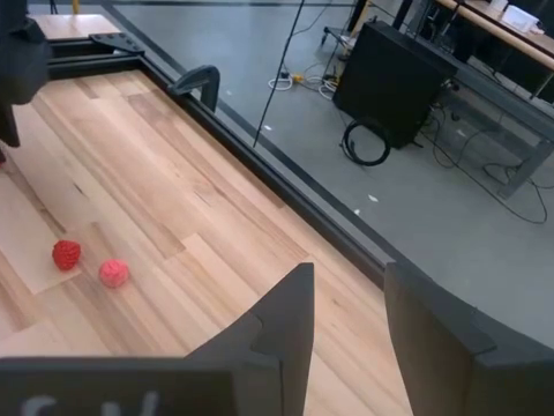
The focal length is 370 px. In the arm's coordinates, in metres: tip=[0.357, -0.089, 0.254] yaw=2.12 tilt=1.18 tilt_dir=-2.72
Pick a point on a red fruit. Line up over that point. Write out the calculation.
Red fruit: at (66, 249)
Going straight down, the gripper lands: below the picture
Gap right in the picture ~ -0.183 m
Gap up in the picture ~ 0.157 m
Picture right, in the arm's axes = (cos(yaw), sin(yaw)) = (cos(2.12), sin(2.12)) = (-0.522, 0.853)
Picture up, in the arm's axes = (-sin(yaw), cos(yaw)) = (-0.853, -0.522)
Move = gap right * picture right + gap up * picture up = -0.183 * (-0.522, 0.853) + 0.157 * (-0.853, -0.522) = (-0.038, -0.238) m
Target = tip + move = (0.357, -0.089) + (-0.038, -0.238) = (0.319, -0.327) m
Length of the move = sqrt((-0.038)**2 + (-0.238)**2) = 0.241 m
Lined up before moving (within 0.02 m)? 0.241 >= 0.02, so no
